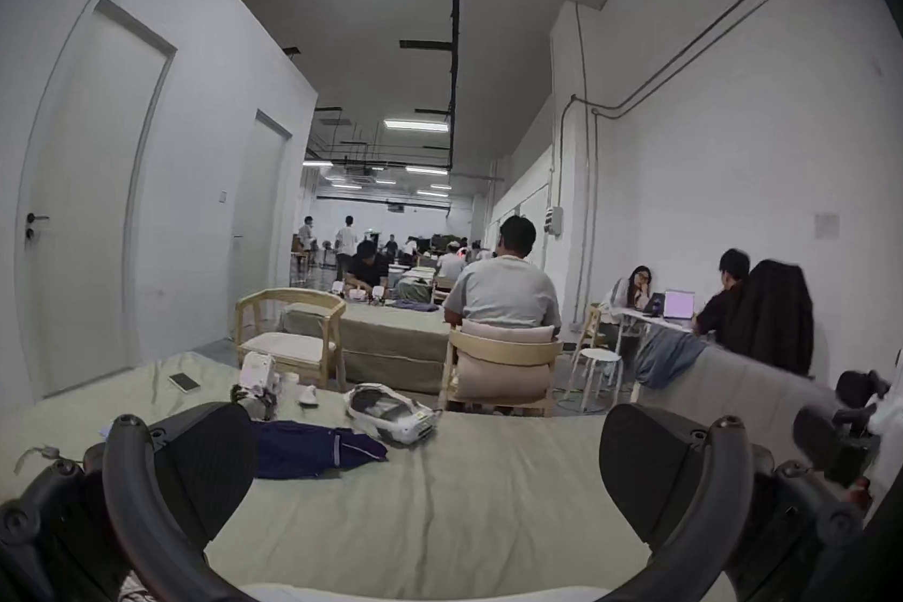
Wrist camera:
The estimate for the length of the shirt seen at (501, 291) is 0.49 m.
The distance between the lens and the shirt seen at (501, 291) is 1.34 m.
